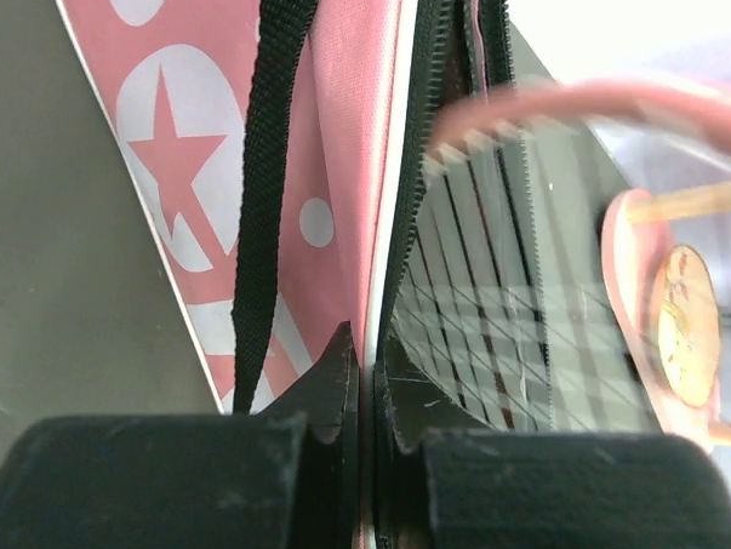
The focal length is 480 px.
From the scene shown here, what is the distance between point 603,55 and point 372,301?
1.788 feet

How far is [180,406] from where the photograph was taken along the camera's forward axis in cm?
25.4

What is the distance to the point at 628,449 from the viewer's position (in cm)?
3.2

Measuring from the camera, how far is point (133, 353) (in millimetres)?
242

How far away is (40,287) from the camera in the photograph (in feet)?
0.717

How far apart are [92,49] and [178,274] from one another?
118 millimetres

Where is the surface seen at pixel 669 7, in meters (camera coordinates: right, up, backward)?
(0.295, 0.259, -0.453)

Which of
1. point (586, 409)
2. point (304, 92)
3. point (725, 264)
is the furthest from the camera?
point (725, 264)

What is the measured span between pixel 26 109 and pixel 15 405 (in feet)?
0.448

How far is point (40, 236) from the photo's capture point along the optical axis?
0.722ft

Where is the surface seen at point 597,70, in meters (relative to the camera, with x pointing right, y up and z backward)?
(0.266, 0.234, -0.537)

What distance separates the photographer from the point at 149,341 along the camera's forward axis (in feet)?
0.810

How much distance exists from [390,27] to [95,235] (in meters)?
0.199

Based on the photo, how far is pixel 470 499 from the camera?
30 mm

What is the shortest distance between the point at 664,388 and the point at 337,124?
60.0 cm

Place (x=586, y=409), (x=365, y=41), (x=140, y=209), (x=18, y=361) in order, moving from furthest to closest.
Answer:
(x=586, y=409) > (x=140, y=209) > (x=18, y=361) > (x=365, y=41)

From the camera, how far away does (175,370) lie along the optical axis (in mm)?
254

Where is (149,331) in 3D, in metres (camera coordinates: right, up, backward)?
(-0.113, -0.030, -0.248)

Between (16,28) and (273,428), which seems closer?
(273,428)

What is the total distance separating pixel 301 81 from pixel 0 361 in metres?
0.190

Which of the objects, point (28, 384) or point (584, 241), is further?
point (584, 241)

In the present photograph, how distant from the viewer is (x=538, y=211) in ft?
1.583

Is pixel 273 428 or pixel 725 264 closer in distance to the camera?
pixel 273 428
